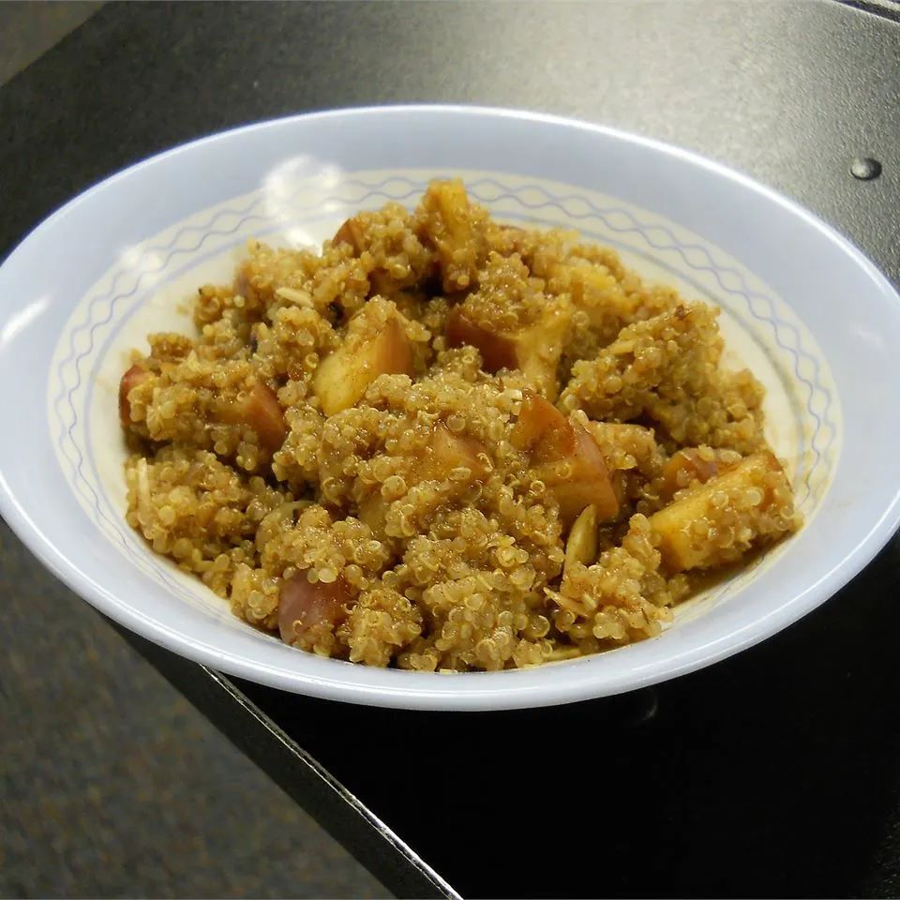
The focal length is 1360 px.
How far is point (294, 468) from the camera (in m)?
0.268
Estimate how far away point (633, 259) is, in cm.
31.1
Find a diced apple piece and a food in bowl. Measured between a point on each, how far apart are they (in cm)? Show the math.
Diced apple piece: pixel (719, 517), depth ≈ 25.6 cm
Food in bowl: pixel (447, 443), depth ≈ 25.1 cm
Difference across the image ≈ 5.3 cm
Depth difference = 25.6 − 25.1 = 0.5 cm
Total distance = √(difference across the image² + depth difference²) = √(5.3² + 0.5²) = 5.3 cm
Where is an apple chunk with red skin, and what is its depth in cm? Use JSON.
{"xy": [564, 459], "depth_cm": 25.8}
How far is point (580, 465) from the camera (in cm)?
25.9
